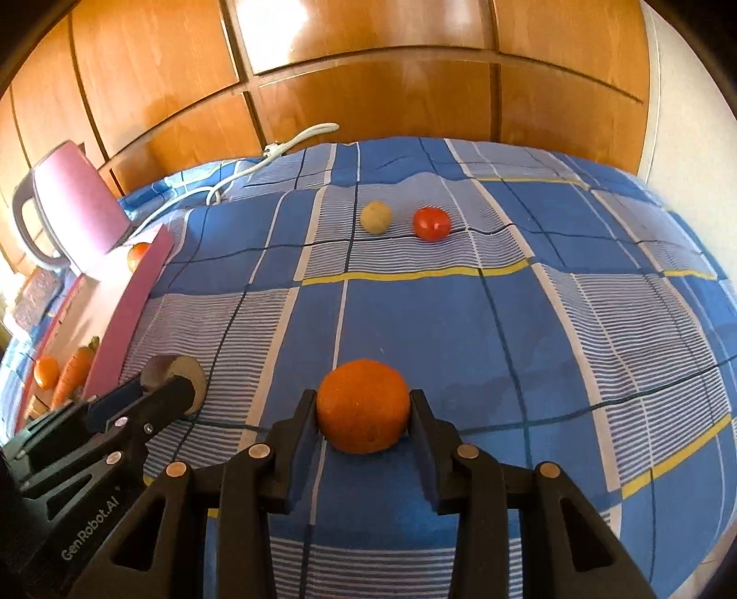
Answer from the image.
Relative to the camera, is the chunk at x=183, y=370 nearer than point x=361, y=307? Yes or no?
Yes
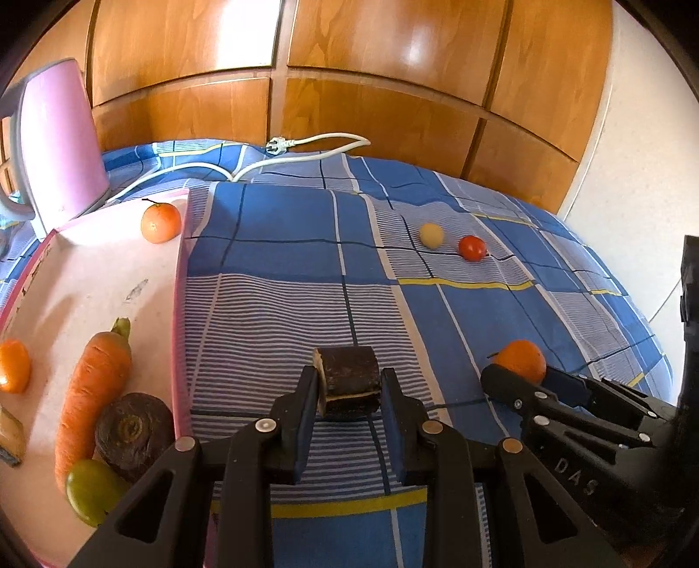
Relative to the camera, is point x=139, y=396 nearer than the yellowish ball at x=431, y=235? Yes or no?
Yes
